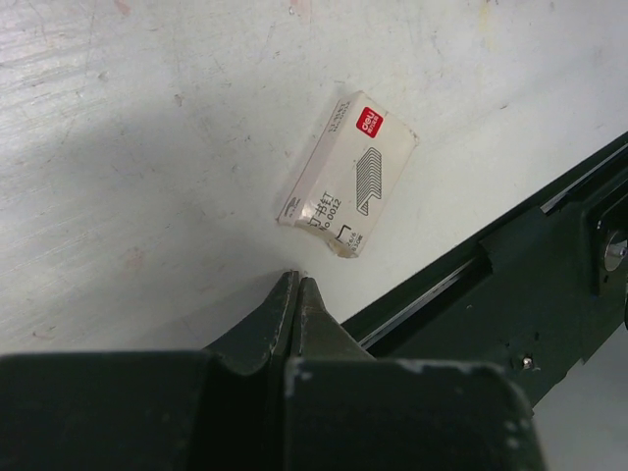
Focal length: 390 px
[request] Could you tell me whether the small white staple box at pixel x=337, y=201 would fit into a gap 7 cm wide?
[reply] yes
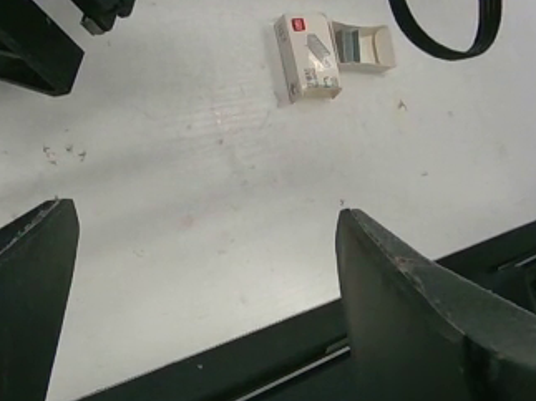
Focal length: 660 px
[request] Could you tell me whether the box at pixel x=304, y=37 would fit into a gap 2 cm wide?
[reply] no
